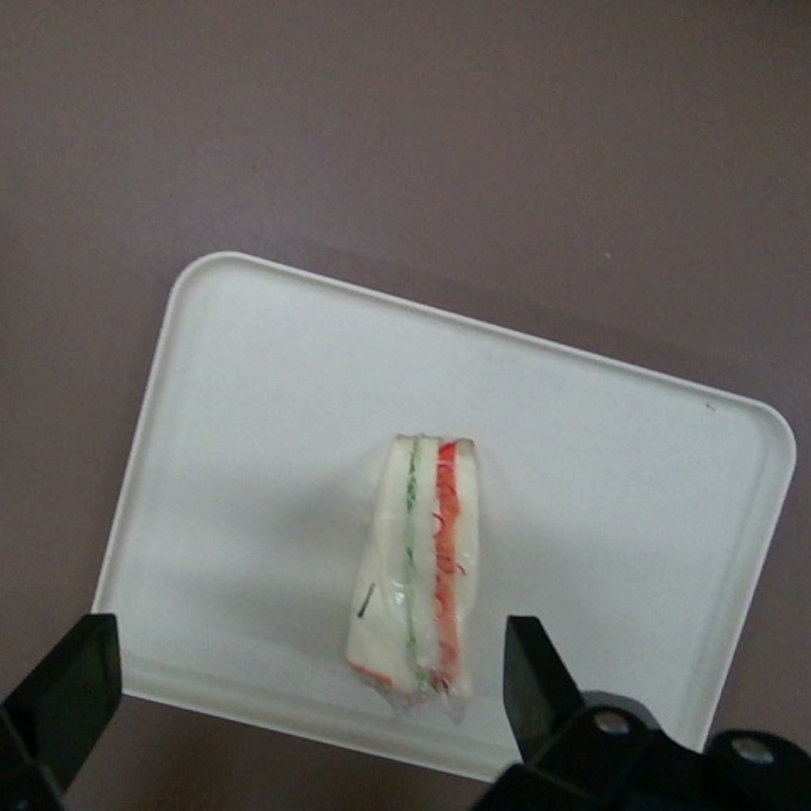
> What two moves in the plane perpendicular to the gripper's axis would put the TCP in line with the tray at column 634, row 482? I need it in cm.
17 centimetres to the right, 3 centimetres down
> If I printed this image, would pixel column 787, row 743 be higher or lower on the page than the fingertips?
lower
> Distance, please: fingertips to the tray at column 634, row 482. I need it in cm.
29 centimetres
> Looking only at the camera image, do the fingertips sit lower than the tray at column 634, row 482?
yes
